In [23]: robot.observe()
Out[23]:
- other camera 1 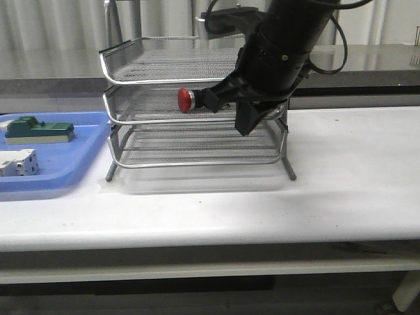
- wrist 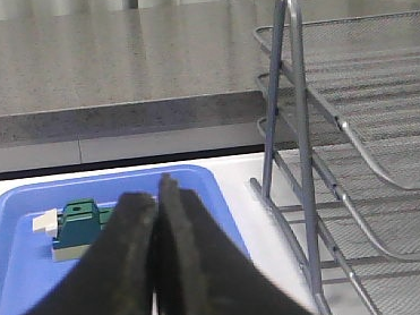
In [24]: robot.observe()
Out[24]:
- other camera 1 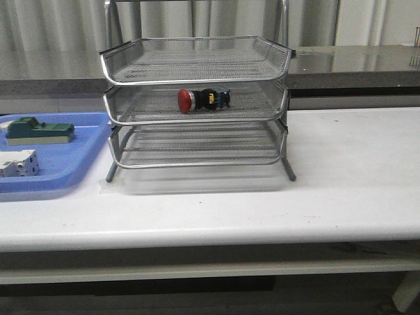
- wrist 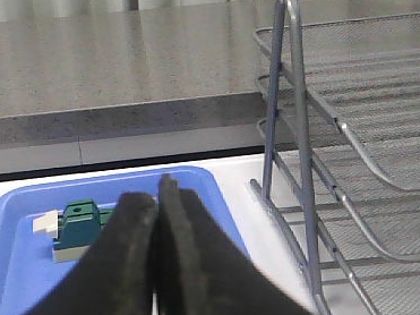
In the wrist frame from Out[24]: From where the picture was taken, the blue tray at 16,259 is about 0.591 meters away.
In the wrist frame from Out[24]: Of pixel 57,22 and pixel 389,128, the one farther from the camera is pixel 57,22.
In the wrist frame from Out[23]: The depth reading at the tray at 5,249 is 0.589 meters.
